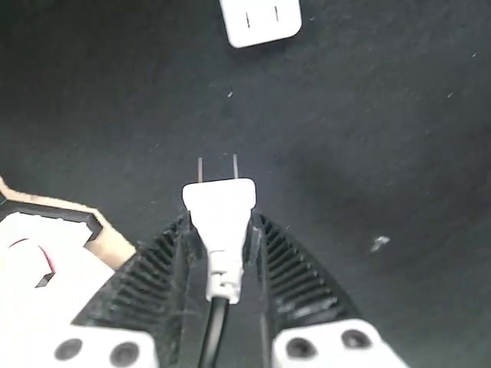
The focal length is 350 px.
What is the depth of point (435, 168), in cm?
19.2
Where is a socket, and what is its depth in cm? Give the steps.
Pixel: (261, 18)
Edges: (225, 24), (301, 24)
Apparent size = 301 − 225 = 76 px
Real size ≈ 3.2 cm
Depth = focal length × real size ÷ apparent size = 350 × 3.2 ÷ 76 = 14.7 cm
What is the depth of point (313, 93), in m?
0.18
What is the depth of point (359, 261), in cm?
22.7
